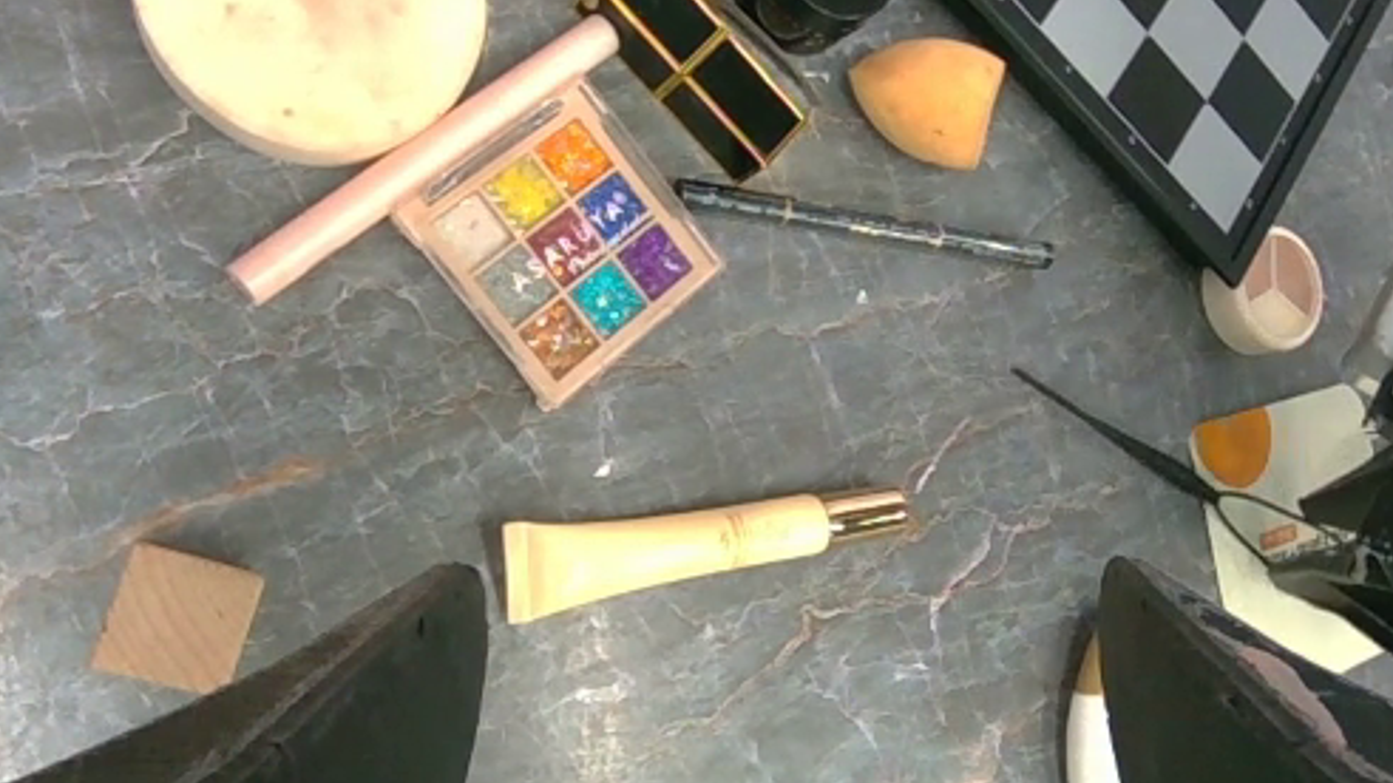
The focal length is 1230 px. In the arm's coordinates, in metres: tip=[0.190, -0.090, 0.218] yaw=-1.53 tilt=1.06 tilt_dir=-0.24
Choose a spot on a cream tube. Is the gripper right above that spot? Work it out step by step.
Cream tube: pixel (577, 565)
Going straight down, the gripper lands at: (447, 578)
Error right in the picture ≈ 0.033 m
Error up in the picture ≈ 0.003 m
Picture right, in the arm's axes = (cos(yaw), sin(yaw)) = (cos(-1.53), sin(-1.53)) = (0.041, -0.999)
Picture up, in the arm's axes = (-sin(yaw), cos(yaw)) = (0.999, 0.041)
Move = error right · picture right + error up · picture up = 0.033 · (0.041, -0.999) + 0.003 · (0.999, 0.041) = (0.004, -0.033) m
Goal = tip + move = (0.190, -0.090) + (0.004, -0.033) = (0.194, -0.123) m
Distance to move = √(0.004² + (-0.033)²) = 0.033 m
Lined up (within 0.02 m)? 0.033 ≥ 0.02, so no
